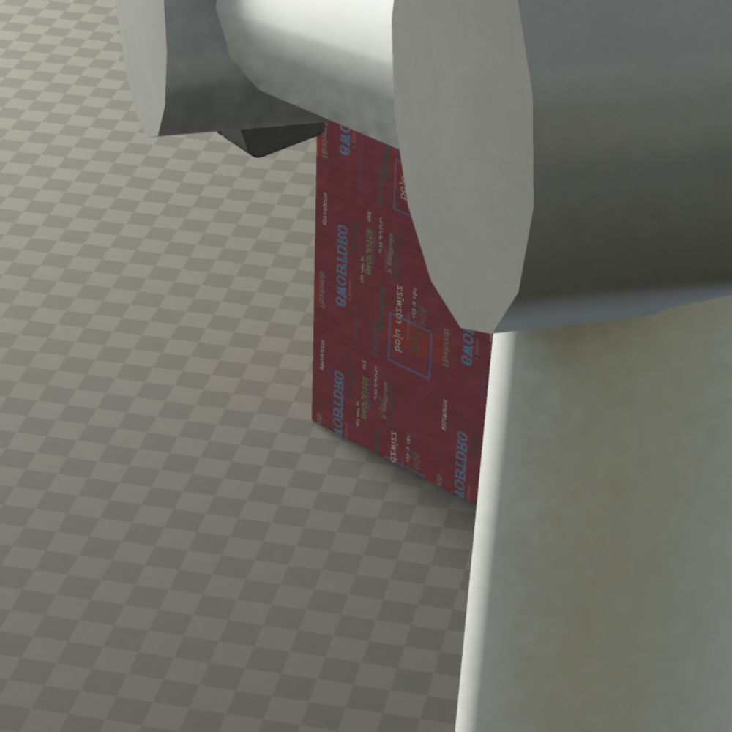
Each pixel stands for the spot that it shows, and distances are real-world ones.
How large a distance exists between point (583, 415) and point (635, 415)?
0.036ft

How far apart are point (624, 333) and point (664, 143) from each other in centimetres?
5.3

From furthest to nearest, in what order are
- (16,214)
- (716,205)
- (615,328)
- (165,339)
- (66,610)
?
(16,214) → (165,339) → (66,610) → (615,328) → (716,205)

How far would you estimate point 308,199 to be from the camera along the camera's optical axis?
4.332 ft

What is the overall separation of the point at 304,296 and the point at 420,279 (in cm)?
20.9

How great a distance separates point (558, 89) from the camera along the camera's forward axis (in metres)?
0.396

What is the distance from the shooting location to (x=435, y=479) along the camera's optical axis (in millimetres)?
1058

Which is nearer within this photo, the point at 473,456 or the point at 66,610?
the point at 66,610

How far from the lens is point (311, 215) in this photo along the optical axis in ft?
4.272

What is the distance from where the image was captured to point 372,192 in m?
1.018

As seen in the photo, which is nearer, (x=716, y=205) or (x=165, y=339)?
(x=716, y=205)

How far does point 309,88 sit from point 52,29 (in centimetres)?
96.6

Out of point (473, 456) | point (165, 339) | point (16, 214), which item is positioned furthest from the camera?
point (16, 214)

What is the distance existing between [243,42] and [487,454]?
0.681 ft

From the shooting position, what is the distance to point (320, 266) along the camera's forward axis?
1061mm

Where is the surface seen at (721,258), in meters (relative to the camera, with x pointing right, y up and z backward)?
(0.066, 0.020, -0.422)

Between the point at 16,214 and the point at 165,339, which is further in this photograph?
the point at 16,214

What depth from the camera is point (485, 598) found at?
0.508 meters

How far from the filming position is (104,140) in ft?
4.542

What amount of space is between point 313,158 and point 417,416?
1.168 ft

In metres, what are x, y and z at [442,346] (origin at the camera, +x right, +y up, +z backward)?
(0.034, 0.009, -1.022)

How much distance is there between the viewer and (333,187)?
1.035 metres

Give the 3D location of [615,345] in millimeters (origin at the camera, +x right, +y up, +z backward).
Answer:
(49, 4, -447)
